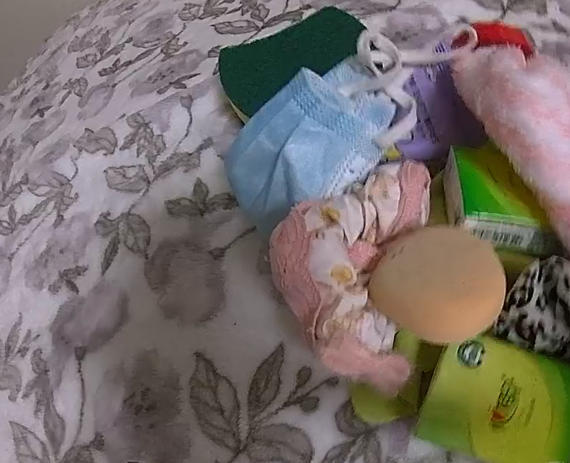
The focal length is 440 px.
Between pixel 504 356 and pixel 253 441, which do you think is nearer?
pixel 504 356

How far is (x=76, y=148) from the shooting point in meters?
0.357

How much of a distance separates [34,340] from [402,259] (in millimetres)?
250

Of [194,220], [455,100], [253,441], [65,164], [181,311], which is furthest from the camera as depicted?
[65,164]

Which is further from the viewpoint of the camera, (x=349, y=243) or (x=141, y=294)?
(x=141, y=294)

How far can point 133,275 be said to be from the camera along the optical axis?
0.259 m

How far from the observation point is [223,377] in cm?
20.6

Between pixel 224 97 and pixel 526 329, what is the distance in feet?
0.855

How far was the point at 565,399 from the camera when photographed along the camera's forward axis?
5.17 inches

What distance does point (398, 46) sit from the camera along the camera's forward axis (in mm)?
304

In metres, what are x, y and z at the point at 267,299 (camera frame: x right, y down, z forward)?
(-0.009, 0.035, 0.221)

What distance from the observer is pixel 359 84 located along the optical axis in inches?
7.78

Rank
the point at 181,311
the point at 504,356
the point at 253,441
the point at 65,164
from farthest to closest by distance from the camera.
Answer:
1. the point at 65,164
2. the point at 181,311
3. the point at 253,441
4. the point at 504,356

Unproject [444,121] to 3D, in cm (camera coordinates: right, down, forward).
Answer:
(7.8, -5.9, 20.8)

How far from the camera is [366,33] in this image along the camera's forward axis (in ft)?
0.597

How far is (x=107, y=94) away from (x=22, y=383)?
0.281m

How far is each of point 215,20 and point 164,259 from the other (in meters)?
0.283

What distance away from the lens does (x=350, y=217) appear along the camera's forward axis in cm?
17.6

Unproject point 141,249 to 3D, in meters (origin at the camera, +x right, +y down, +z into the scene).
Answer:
(-0.091, 0.008, 0.268)

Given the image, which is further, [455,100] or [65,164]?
[65,164]

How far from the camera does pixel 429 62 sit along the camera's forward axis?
19.9 centimetres

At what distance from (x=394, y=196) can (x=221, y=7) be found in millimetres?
356

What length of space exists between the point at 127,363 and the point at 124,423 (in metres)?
0.034
